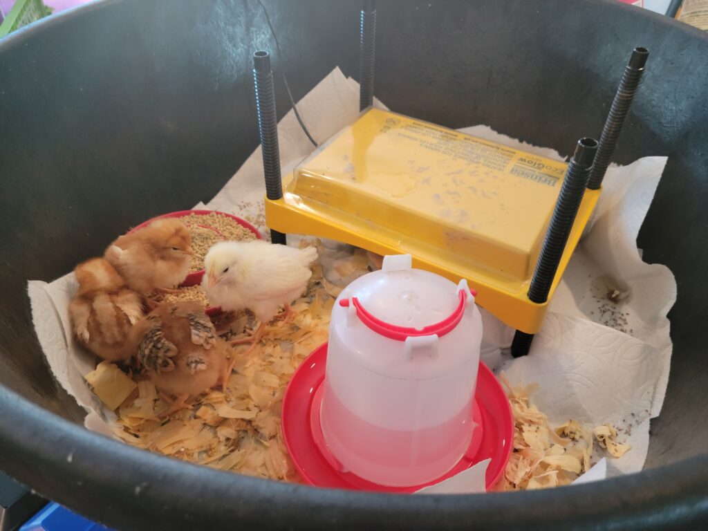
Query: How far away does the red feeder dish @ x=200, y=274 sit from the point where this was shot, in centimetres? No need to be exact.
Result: 81 centimetres
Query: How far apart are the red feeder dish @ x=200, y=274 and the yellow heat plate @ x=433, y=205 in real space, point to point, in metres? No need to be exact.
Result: 0.24 metres
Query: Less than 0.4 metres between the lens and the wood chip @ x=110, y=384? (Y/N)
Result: N
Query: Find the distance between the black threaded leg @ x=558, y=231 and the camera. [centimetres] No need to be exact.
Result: 63 centimetres
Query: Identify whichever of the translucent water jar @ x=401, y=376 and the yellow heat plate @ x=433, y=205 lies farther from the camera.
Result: the yellow heat plate
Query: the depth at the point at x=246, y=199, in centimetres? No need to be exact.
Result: 92 centimetres
